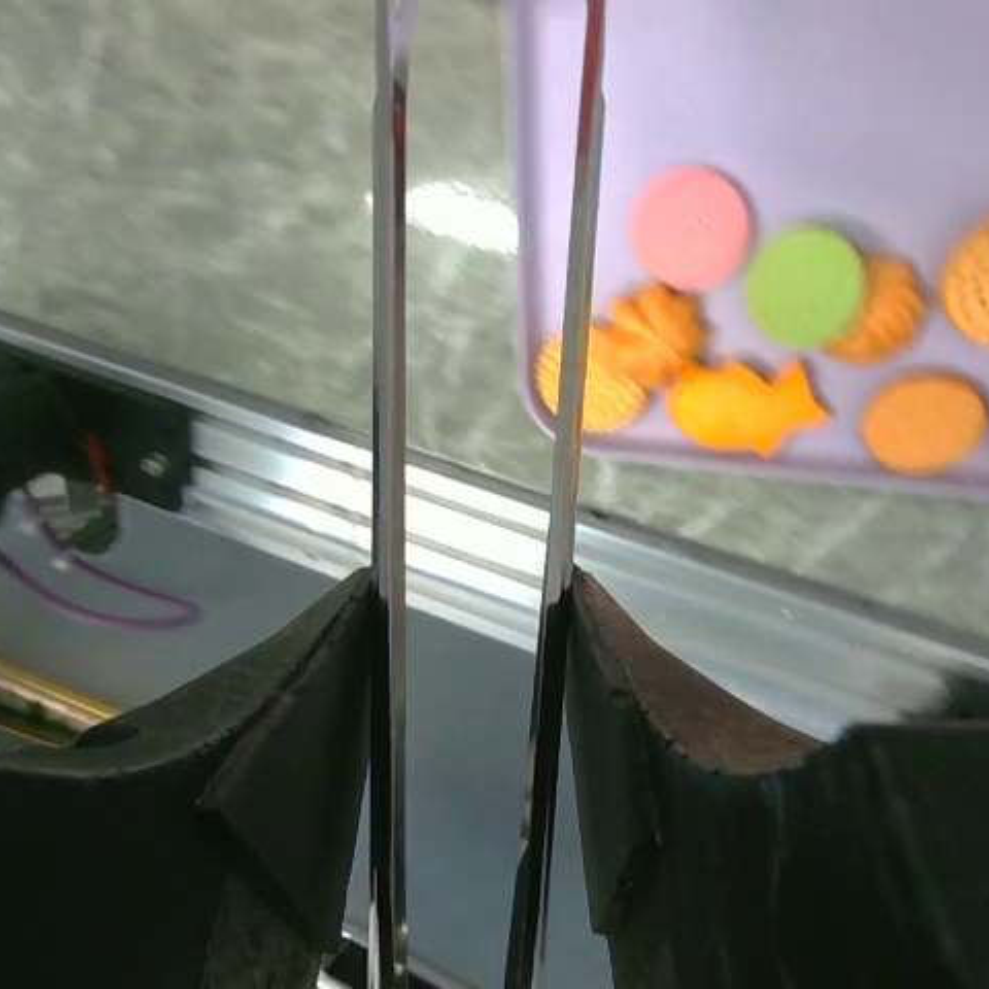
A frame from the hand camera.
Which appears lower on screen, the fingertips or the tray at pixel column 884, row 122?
the fingertips
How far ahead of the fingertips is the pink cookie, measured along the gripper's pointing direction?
0.198 meters
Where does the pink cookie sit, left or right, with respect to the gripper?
right
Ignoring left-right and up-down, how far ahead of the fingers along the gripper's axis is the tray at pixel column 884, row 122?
0.196 meters
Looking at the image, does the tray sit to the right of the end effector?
yep
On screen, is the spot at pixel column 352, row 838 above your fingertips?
nope
